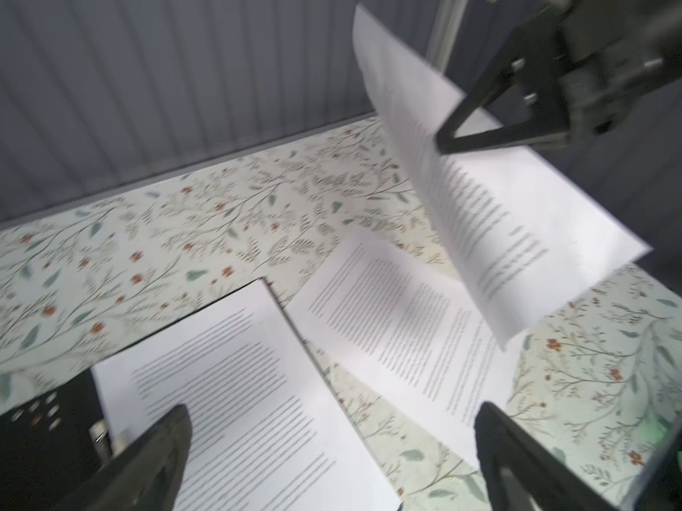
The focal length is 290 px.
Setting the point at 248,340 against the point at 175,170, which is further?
the point at 175,170

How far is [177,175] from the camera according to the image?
53.5 centimetres

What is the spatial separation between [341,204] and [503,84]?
1.167 feet

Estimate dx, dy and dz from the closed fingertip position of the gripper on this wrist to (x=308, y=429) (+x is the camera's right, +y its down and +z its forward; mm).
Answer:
(-32, 131, 225)

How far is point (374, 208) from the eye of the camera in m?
0.534

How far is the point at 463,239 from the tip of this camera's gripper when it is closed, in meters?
0.171

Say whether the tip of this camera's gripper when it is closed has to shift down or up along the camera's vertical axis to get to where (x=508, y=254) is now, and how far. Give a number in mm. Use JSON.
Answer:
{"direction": "up", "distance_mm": 52}

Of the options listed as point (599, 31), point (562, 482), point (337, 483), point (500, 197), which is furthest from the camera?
point (337, 483)

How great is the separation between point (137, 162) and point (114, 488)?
0.602 metres

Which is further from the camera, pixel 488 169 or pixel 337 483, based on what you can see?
pixel 337 483

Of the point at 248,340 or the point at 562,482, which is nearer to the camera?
the point at 562,482

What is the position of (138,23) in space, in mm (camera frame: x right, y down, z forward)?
(-290, -311, 400)

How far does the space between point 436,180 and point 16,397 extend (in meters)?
0.494

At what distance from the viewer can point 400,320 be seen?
41.1 cm

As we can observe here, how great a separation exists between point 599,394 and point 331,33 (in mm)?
699

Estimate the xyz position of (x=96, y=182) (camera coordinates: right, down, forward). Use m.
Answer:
(-0.444, -0.124, 0.503)

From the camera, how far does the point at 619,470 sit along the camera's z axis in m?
0.331

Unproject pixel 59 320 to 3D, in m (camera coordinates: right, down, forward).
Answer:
(-0.369, 0.080, 0.362)

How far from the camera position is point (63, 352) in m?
0.341

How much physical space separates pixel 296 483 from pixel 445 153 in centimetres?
32.4

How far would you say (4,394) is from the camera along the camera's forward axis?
0.310 m

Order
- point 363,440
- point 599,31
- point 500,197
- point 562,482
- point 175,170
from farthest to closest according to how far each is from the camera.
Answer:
point 175,170, point 363,440, point 500,197, point 599,31, point 562,482

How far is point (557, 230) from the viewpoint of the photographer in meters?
0.178

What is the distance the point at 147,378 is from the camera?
32.5 cm

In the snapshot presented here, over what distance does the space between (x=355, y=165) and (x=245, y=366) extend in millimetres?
422

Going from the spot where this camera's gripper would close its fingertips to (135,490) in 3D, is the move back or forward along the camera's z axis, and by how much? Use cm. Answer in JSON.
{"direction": "back", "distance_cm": 2.7}

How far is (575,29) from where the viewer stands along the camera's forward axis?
0.146m
